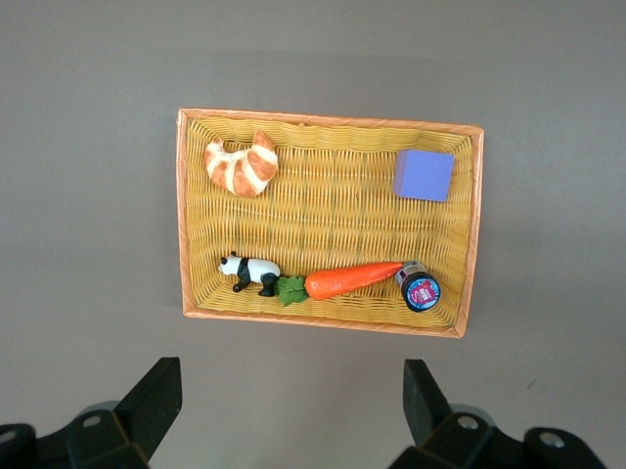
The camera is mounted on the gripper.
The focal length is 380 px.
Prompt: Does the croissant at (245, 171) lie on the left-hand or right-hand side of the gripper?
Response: Hmm, left.

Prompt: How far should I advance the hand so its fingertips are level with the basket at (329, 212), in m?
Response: Still 0.404 meters.

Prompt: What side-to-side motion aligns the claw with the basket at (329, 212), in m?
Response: Estimate: 0.029 meters to the right.

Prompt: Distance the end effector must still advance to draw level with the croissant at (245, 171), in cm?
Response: About 35.7 centimeters, forward only.

